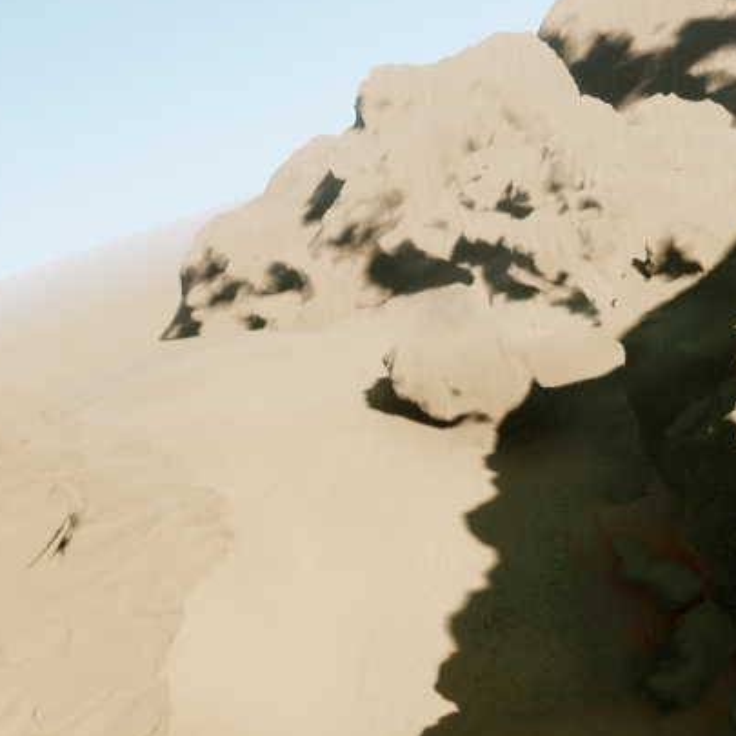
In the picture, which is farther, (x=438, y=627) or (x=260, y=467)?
(x=260, y=467)

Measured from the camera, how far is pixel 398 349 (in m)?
38.4

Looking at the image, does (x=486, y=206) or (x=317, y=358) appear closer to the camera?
(x=317, y=358)

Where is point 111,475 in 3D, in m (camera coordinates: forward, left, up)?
(27.36, 12.69, -5.35)

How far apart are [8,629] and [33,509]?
404cm

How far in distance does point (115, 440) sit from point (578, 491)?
25644 mm

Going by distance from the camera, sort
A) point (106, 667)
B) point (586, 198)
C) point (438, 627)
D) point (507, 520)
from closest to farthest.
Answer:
1. point (106, 667)
2. point (438, 627)
3. point (507, 520)
4. point (586, 198)

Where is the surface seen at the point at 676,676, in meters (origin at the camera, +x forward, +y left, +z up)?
(16.55, -8.77, -8.88)

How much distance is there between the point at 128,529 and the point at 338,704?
33.5 ft

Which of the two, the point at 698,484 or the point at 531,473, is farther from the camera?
the point at 531,473

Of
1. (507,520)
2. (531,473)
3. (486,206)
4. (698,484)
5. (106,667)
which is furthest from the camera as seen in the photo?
(486,206)

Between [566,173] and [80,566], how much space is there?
177 feet

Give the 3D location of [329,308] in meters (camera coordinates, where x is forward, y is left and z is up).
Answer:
(72.06, 4.93, 6.99)

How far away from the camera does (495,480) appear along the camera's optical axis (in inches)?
1209

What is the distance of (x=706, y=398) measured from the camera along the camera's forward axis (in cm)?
1822

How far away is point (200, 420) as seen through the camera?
38.0m

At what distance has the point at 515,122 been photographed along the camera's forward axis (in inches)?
3033

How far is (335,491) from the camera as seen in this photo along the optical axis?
2965 cm

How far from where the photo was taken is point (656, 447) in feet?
75.1

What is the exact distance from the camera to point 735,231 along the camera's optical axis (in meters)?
28.1

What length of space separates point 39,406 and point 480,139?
62923 mm

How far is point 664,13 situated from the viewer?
8641cm

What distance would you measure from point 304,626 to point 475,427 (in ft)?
58.8
